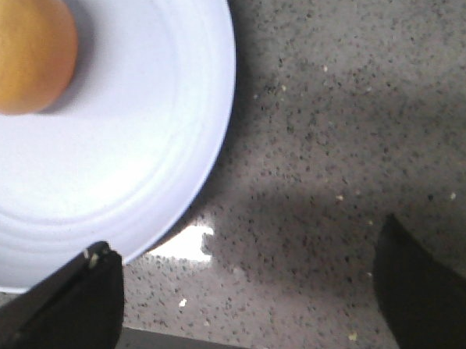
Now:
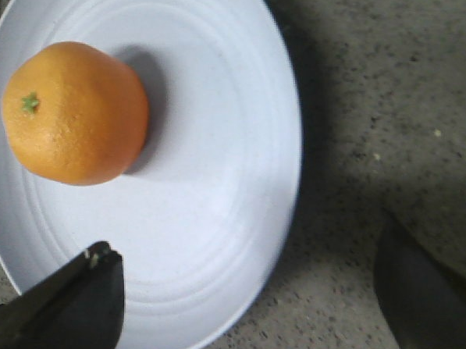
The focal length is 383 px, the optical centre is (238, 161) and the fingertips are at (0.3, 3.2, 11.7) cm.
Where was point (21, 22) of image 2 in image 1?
out of view
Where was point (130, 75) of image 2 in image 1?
[65, 8]
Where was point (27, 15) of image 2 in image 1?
out of view
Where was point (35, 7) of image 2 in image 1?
out of view
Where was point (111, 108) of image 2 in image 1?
[51, 28]
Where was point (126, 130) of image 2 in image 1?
[63, 55]
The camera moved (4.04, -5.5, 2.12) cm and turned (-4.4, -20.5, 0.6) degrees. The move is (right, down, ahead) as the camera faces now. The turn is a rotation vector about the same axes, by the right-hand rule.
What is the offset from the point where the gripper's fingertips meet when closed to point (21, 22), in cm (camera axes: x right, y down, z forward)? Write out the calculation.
In image 1: out of view, so can't triangulate
Estimated depth ≈ 24.5 cm
Right of the camera ≈ -13.7 cm
Down from the camera ≈ -8.8 cm
Offset = (right, down, depth) − fingertips = (-13.7, -8.8, 24.5) − (0.3, 3.2, 11.7) = (-14.0, -12.0, 12.8) cm
Would the fingertips close on that exact spot? no
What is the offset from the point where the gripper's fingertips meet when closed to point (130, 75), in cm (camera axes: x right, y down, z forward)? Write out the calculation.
In image 1: (65, 8)
Lens distortion: small
With the camera's turn undone = (65, 8) rotated by (4.4, 20.5, -0.6) degrees = (208, -11)
Shift in y = -11 − 75 = -86 px
Pixels from centre = -11 − 161 = -172 px
Depth = (focal length × move down − pixels from centre × move ahead) ÷ shift = (383 × (-5.5) − (-172) × 2.12) ÷ (-86) = (-2106.5 − (-364.64)) ÷ (-86) = -1741.86 ÷ (-86) = 20.3 cm
Right of the camera = (x − centre x) × depth ÷ focal length = (130 − 238) × 20.3 ÷ 383 = -5.7 cm
Down from the camera = (y − centre y) × depth ÷ focal length = (75 − 161) × 20.3 ÷ 383 = -4.6 cm
Offset = (right, down, depth) − fingertips = (-5.7, -4.6, 20.3) − (0.3, 3.2, 11.7) = (-6.0, -7.8, 8.6) cm
Would the fingertips close on that exact spot? no
